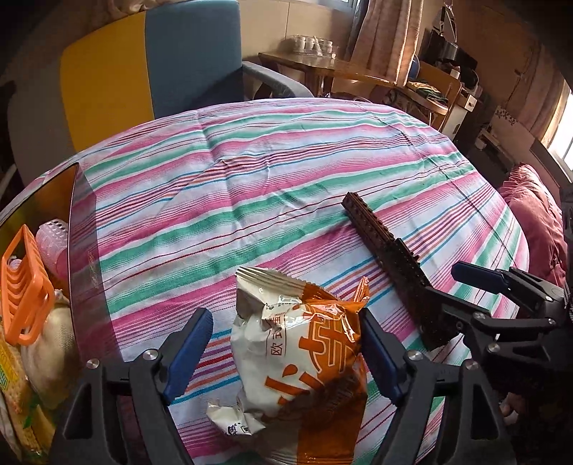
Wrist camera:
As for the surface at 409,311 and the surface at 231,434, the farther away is the surface at 409,311.
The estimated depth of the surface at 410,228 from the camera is 8.0 inches.
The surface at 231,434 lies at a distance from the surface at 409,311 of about 6.0 inches.
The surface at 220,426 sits 3.0 inches from the camera.
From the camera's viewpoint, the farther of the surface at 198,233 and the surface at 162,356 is the surface at 198,233.
